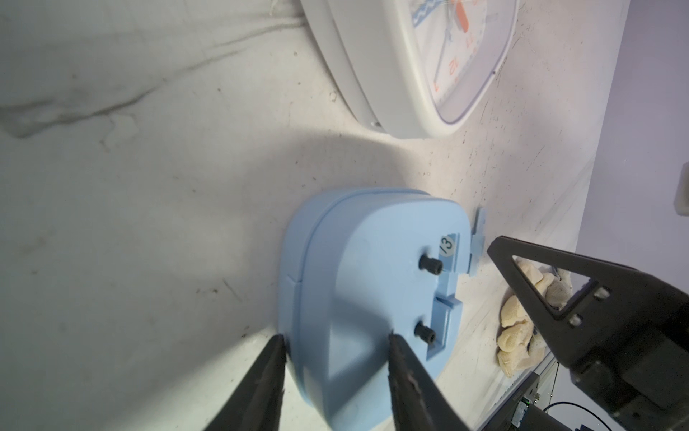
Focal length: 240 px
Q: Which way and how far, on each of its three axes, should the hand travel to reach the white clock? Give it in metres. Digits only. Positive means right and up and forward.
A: (+0.023, +0.095, +0.025)
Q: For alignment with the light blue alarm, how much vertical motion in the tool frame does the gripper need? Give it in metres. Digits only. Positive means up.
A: +0.030
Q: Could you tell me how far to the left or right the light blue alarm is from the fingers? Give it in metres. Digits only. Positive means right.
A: +0.006
